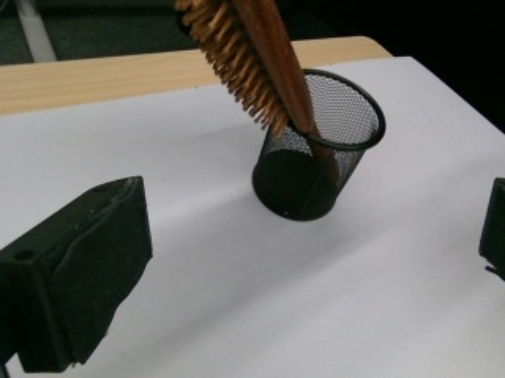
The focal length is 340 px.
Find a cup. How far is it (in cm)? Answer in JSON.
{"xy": [306, 163], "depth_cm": 25.3}
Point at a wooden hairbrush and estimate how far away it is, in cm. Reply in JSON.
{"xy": [239, 33], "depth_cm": 15.8}
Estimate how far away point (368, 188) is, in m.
0.357
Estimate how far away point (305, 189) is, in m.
0.275
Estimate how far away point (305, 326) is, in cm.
24.9
